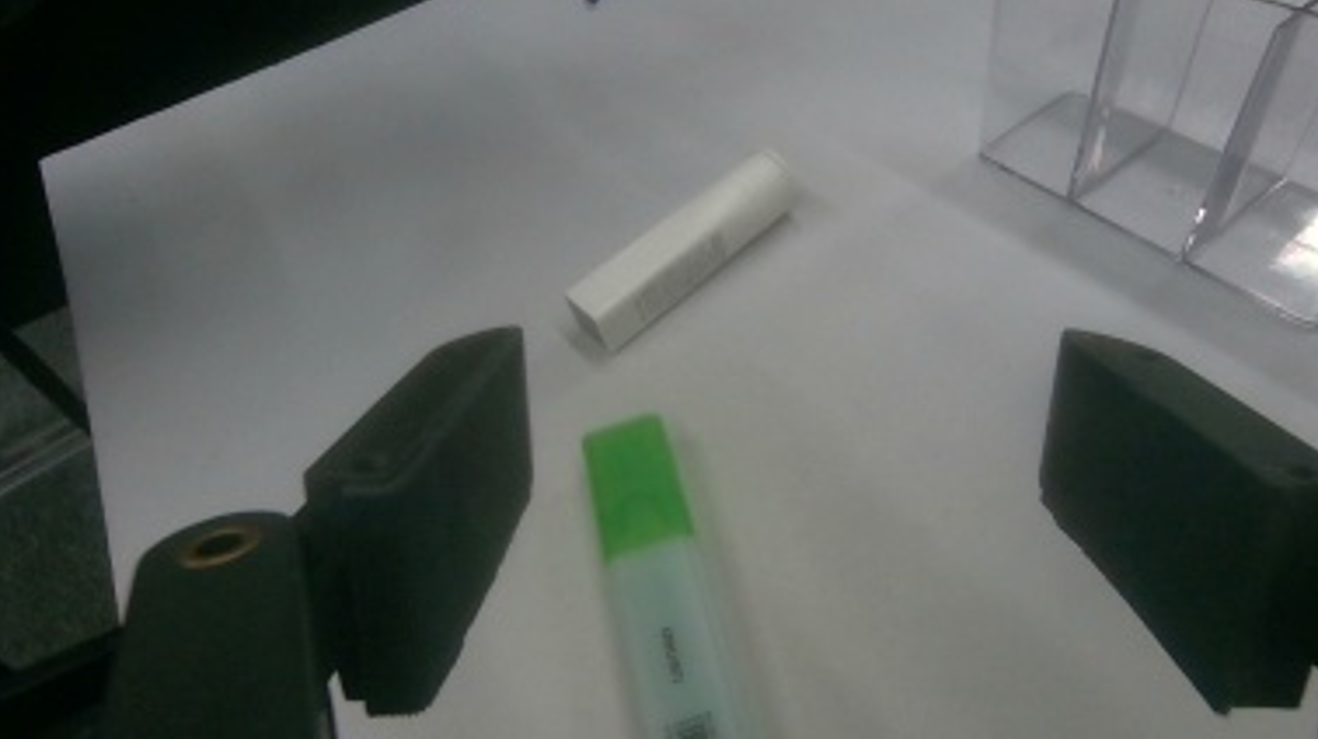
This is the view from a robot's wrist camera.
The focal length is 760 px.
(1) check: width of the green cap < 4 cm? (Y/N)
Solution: Y
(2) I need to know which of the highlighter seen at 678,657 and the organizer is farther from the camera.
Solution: The organizer
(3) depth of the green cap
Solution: 19.3 cm
